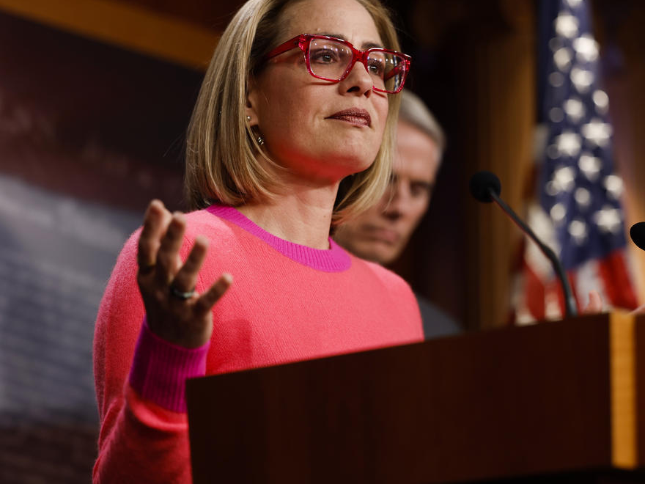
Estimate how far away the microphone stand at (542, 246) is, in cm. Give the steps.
Endpoints: (498, 195), (576, 315)
Actual span ≈ 13.6 cm
Span in the image = √((576 - 498)² + (315 - 195)²) = 143 px
Focal length ≈ 4520 px
Distance = focal length · actual span / span in the image = 4520 · 13.6 / 143 = 429.9 cm
